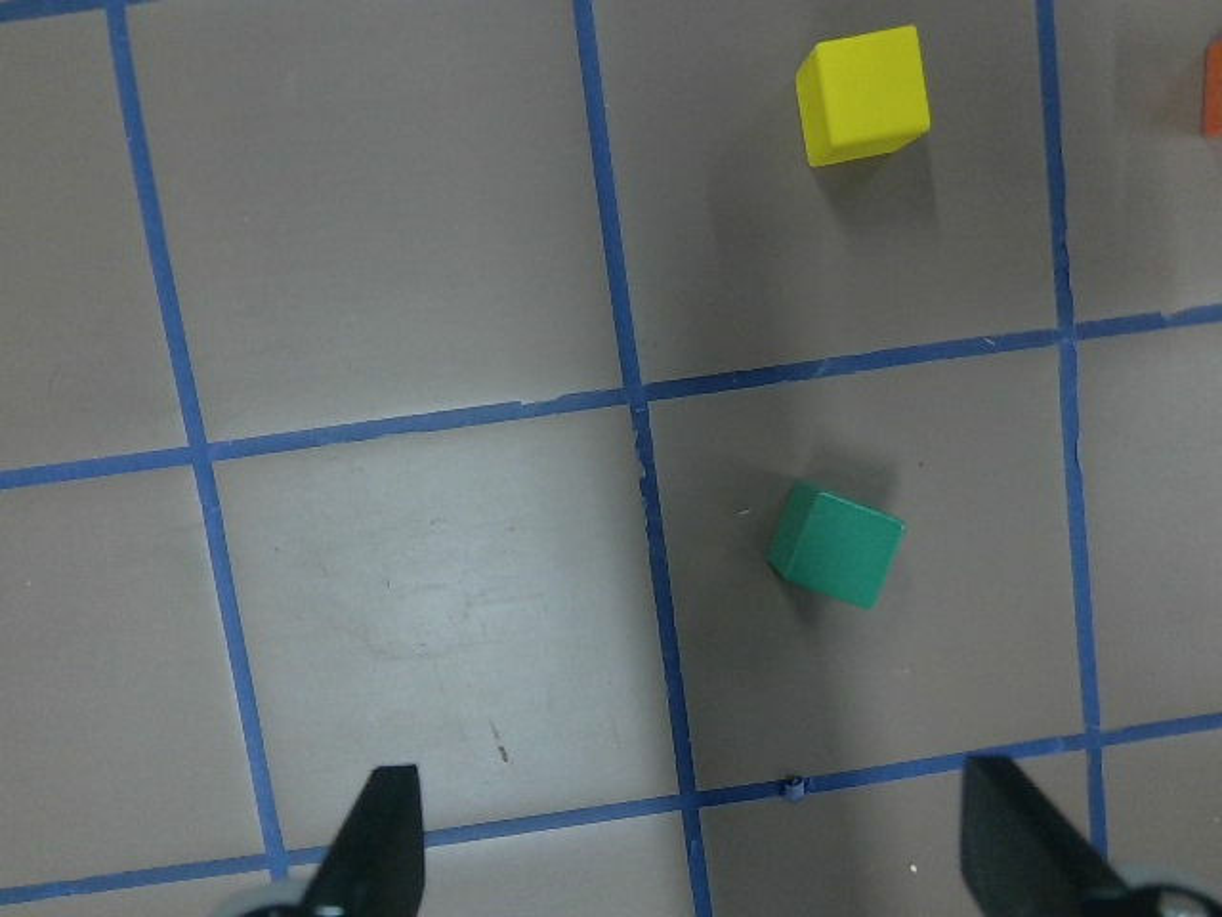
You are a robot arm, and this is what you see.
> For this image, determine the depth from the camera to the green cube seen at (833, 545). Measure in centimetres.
Approx. 44.0 centimetres
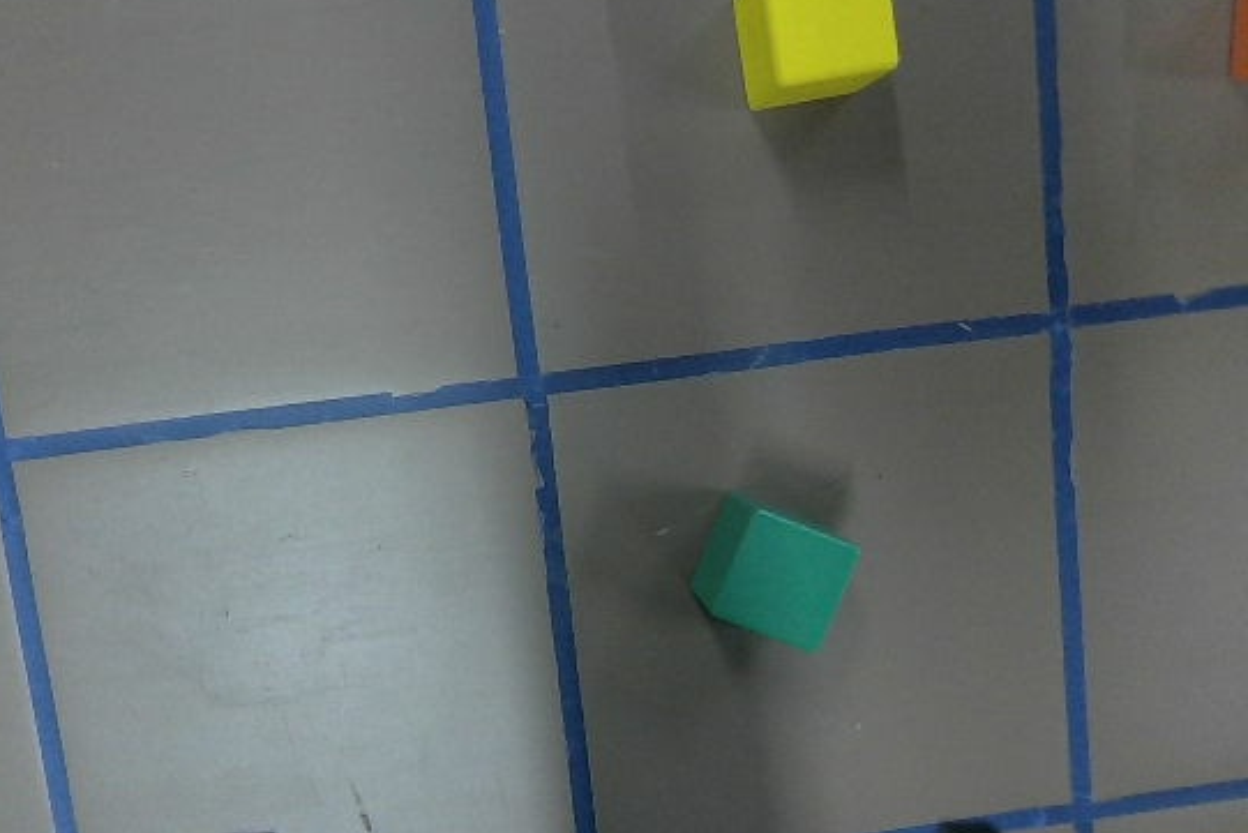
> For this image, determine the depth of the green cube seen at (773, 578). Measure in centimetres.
Approx. 43.6 centimetres
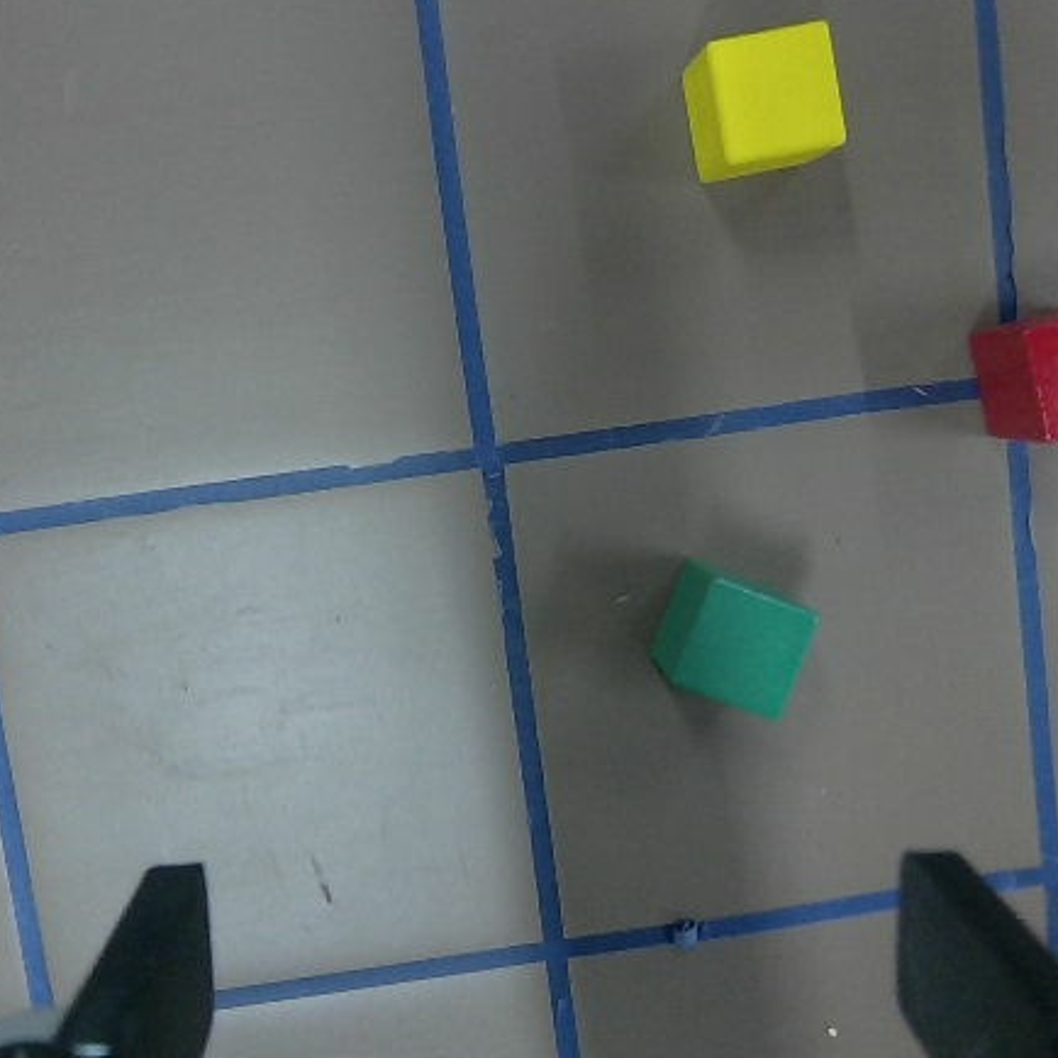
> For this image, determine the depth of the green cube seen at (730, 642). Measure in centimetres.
Approx. 46.0 centimetres
